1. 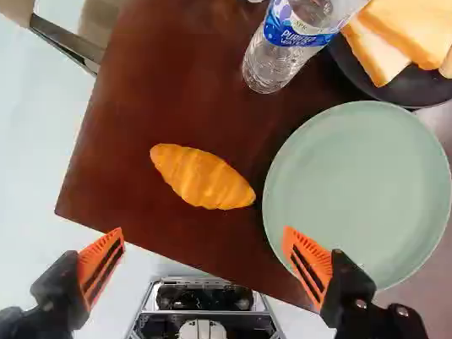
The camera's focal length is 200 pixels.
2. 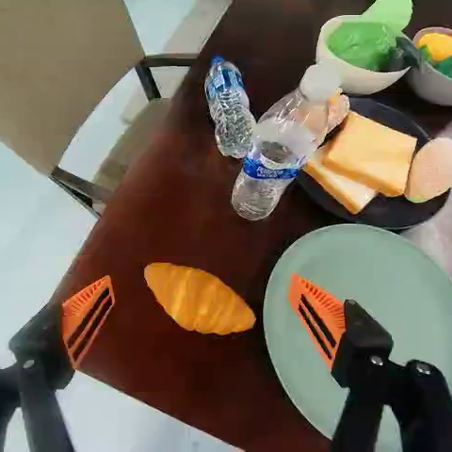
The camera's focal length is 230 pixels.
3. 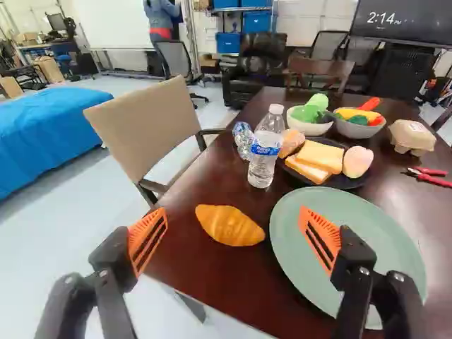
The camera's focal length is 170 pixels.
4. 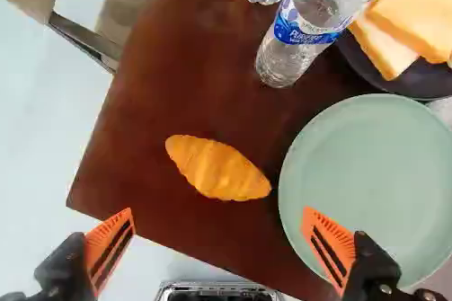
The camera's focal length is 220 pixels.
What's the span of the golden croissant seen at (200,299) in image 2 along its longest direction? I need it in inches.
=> Around 5.1 inches, longest side.
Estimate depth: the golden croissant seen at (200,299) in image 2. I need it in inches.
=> It's 9.8 inches away.
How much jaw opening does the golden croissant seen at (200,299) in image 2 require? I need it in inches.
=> roughly 2.6 inches
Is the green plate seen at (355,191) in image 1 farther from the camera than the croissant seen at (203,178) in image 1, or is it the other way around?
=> The green plate is the more distant one.
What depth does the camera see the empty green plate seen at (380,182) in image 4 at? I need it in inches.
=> About 11.5 inches from the camera.
